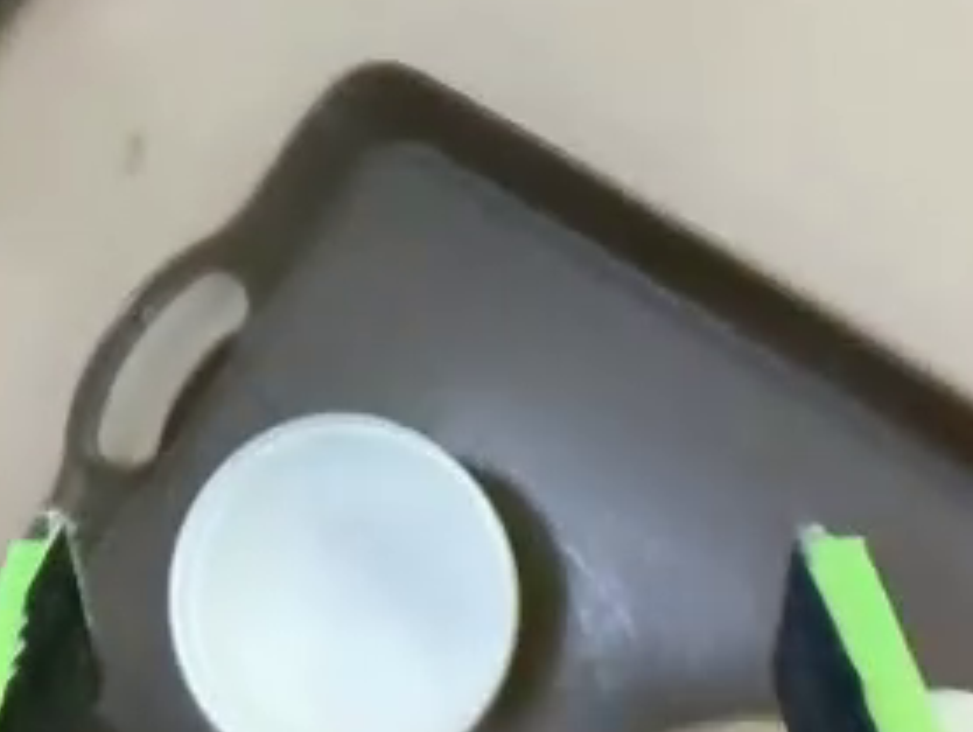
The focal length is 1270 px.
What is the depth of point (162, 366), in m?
0.48
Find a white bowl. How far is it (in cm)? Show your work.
Location: (341, 593)
Edges: (215, 474), (470, 729)
Apparent size = sqrt((470 - 215)**2 + (729 - 474)**2) = 361 px
True size ~ 11.5 cm
Depth = focal length * true size / apparent size = 1270 * 11.5 / 361 = 40.5 cm
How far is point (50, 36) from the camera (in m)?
0.55
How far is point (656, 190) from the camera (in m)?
0.44
